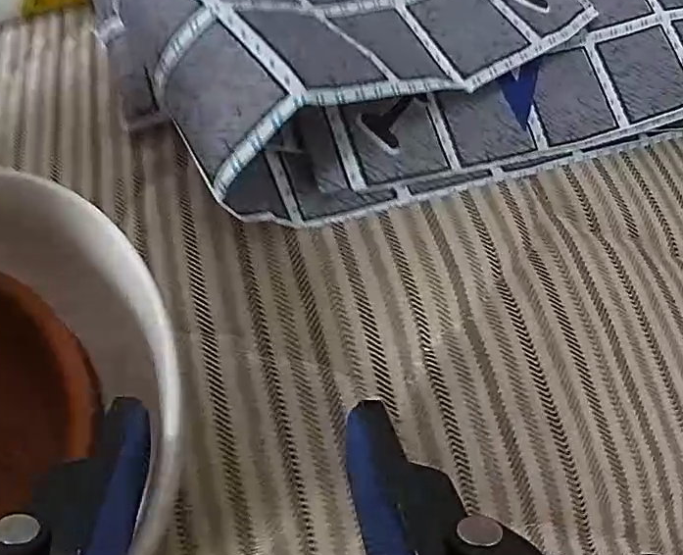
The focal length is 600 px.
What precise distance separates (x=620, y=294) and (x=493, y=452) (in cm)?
7.5

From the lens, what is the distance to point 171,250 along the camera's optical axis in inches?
7.49

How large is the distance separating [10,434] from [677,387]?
198 mm

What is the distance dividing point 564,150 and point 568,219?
0.096 ft

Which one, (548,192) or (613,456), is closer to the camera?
(613,456)

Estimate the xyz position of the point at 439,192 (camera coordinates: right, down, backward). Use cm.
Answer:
(3.5, -2.9, -20.8)

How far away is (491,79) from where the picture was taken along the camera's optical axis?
0.22m

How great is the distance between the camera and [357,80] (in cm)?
16.3

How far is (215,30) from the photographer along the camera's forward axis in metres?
0.15

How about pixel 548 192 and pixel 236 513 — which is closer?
pixel 236 513

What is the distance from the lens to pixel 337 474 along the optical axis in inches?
6.37

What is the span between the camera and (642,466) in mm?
167

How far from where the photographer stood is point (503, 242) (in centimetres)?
20.2

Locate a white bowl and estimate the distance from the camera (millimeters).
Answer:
(2, 213), 130 millimeters

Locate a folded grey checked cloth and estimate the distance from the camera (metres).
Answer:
(394,7), 0.205 metres

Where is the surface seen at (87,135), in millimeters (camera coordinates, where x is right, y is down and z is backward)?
(-96, -54, -212)

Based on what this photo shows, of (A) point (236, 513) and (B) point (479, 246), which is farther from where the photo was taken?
(B) point (479, 246)

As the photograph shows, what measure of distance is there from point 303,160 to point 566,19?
0.12m

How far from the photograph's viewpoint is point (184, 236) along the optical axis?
192 mm
